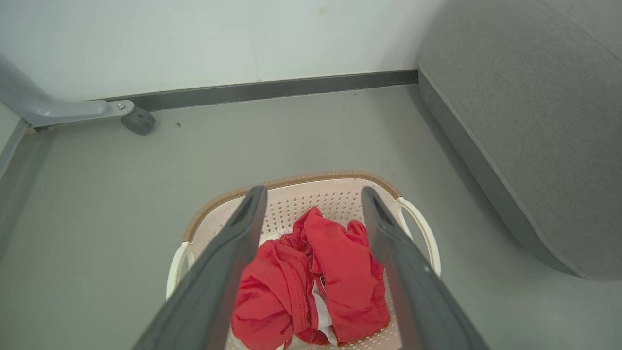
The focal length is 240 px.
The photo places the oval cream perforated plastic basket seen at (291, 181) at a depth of 0.362 m.
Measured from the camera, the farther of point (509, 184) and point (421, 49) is point (421, 49).
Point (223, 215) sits 0.332 m from the camera.
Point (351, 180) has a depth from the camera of 0.376 m.
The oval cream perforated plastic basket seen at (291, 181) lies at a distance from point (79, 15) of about 0.479 m.
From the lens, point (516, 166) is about 0.396 m away.
